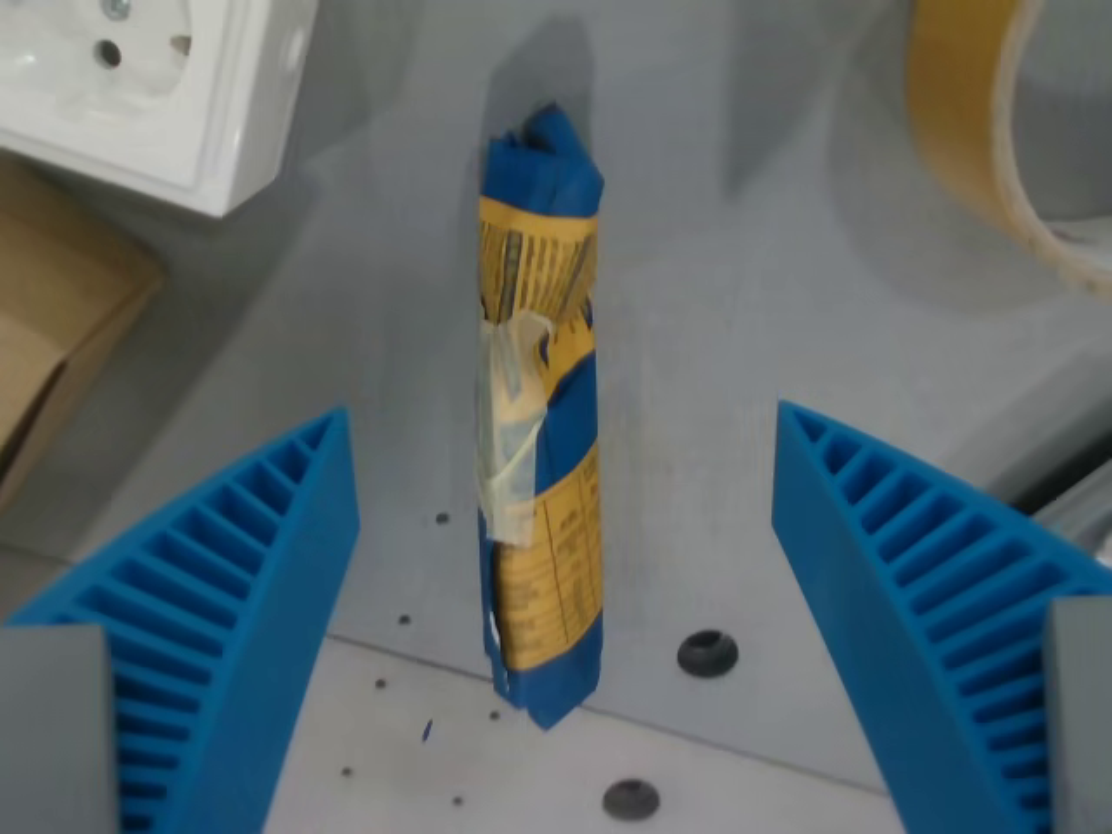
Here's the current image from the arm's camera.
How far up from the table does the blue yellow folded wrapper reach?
3.8 cm
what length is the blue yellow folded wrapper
15.3 cm
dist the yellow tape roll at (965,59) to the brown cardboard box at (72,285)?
18.7 cm
